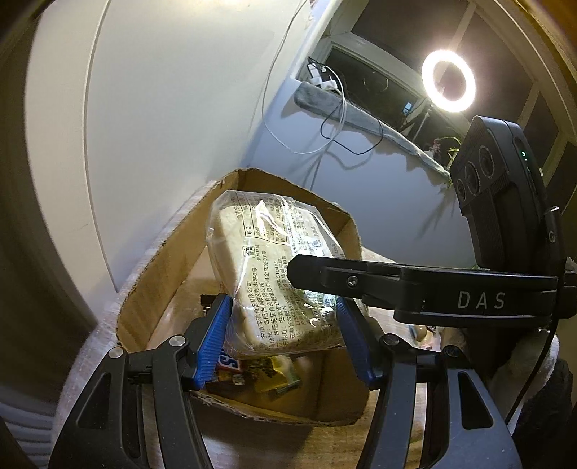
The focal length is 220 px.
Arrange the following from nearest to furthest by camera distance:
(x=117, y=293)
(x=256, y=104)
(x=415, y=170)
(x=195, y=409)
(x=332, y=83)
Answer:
(x=195, y=409)
(x=117, y=293)
(x=256, y=104)
(x=332, y=83)
(x=415, y=170)

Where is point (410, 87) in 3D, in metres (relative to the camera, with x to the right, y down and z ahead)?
(0.786, -0.949, 0.965)

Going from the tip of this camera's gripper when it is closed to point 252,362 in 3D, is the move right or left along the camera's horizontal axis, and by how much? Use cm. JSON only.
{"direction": "left", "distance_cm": 2.5}

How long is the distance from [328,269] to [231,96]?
0.924ft

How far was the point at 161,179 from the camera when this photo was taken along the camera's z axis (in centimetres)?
19.3

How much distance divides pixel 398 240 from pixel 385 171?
303 mm

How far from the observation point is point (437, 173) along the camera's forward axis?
0.618 m

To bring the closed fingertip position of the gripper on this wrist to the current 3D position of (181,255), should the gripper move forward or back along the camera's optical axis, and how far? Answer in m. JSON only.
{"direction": "forward", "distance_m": 0.045}

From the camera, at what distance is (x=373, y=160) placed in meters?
0.643

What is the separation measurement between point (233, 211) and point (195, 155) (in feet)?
0.552

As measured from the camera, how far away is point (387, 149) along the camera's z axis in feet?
2.008

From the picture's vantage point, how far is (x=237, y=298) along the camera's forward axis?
11.0 cm

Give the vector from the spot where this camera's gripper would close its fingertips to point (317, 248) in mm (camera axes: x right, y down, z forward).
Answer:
(22, -29, 15)

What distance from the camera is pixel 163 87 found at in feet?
0.383

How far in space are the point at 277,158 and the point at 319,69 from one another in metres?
0.367

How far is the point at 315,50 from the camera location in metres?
0.929

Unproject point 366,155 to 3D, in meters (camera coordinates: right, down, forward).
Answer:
(0.261, -0.269, 0.637)

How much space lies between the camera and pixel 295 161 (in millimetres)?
689

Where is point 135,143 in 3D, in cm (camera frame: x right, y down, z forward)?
(-10.8, -7.0, 12.3)

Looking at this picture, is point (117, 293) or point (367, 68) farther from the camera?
point (367, 68)

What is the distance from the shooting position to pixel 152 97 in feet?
0.369

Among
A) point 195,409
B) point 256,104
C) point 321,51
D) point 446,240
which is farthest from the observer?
point 321,51

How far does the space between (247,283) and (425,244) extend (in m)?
0.921

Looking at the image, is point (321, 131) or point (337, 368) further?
point (321, 131)

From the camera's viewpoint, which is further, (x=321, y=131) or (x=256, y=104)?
(x=321, y=131)

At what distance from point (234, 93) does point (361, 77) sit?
1252mm

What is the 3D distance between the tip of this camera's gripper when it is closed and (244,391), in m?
0.091
